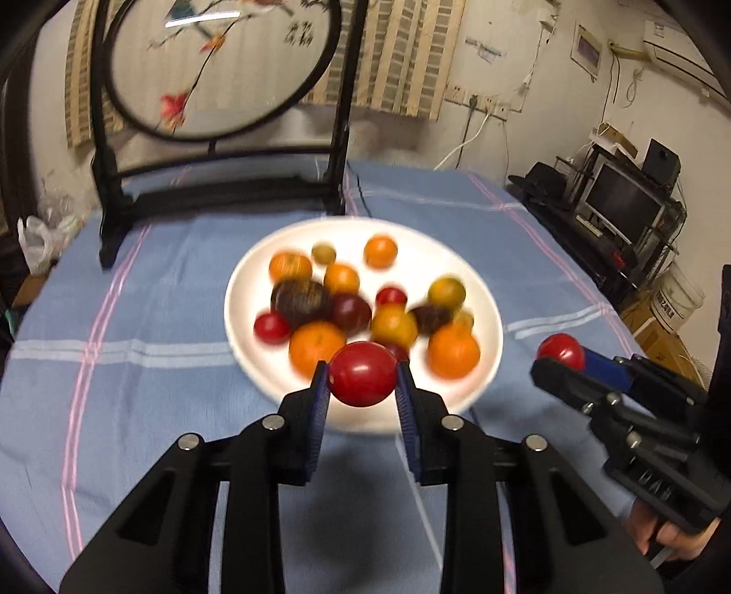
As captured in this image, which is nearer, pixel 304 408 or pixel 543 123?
pixel 304 408

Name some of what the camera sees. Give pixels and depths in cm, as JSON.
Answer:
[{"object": "red tomato", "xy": [362, 374], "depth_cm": 10.5}, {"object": "black wooden stand", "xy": [219, 182], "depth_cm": 32.1}, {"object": "blue cloth", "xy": [151, 283], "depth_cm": 25.1}, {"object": "white plate", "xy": [256, 365], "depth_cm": 18.4}]

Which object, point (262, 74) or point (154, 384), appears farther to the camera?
point (262, 74)

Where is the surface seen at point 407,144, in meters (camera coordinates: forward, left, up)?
(0.997, -0.186, 0.628)

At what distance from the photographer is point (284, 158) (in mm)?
526

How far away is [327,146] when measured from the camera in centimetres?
33.3

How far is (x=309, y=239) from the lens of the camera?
0.31 metres

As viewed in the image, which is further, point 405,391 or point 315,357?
point 315,357

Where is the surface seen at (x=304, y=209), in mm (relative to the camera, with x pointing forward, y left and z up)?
(405, 86, 139)

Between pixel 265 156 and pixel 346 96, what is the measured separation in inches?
5.11

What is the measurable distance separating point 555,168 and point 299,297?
1558 millimetres

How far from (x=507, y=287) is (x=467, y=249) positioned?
8.7 centimetres

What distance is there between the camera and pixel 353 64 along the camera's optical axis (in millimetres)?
253

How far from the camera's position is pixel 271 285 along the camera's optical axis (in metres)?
0.27

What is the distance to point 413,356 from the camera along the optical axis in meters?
0.24

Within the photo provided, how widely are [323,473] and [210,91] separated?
1.321ft

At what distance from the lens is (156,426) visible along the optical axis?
0.16 meters

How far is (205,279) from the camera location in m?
0.27
